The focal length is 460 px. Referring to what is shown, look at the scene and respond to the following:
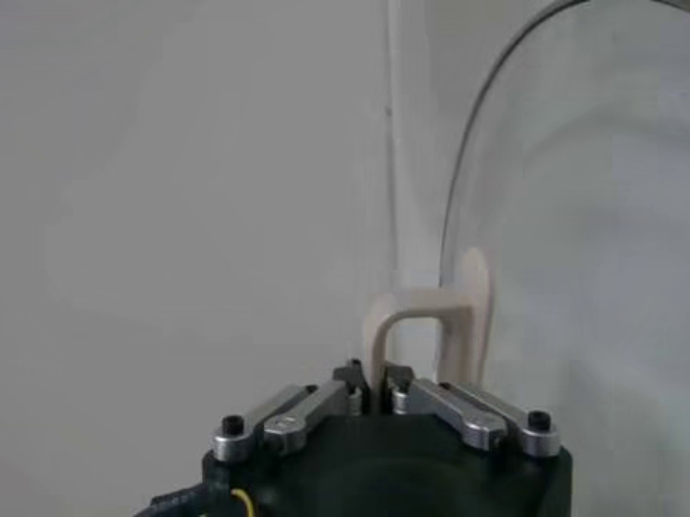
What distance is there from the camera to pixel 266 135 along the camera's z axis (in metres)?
0.572

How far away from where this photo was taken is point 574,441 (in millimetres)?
237

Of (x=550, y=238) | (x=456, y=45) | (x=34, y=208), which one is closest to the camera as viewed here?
(x=550, y=238)

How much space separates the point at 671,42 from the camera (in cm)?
16.1

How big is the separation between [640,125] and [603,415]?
0.422 feet

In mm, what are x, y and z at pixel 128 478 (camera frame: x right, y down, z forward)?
(-304, 308, 641)

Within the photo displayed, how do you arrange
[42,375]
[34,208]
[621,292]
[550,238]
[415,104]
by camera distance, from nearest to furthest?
[621,292] → [550,238] → [415,104] → [34,208] → [42,375]

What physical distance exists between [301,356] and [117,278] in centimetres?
25.8

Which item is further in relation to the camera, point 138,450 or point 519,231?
point 138,450

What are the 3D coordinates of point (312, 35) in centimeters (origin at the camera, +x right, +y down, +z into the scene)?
(-3.9, -26.8, 55.7)

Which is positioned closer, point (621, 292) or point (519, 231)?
point (621, 292)

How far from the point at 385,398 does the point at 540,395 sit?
0.355ft

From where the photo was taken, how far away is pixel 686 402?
16.5cm

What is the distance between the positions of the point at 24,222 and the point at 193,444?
0.361m

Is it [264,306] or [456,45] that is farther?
[264,306]

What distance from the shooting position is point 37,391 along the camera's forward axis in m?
0.603

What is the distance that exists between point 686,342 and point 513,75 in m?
0.175

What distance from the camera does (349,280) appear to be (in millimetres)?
620

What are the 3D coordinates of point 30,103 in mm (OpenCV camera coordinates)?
(-366, -180, 535)

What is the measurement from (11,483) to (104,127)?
0.500 m

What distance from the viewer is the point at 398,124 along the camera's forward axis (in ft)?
1.773

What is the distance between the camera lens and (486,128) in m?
0.310

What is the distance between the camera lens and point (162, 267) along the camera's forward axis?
0.589m
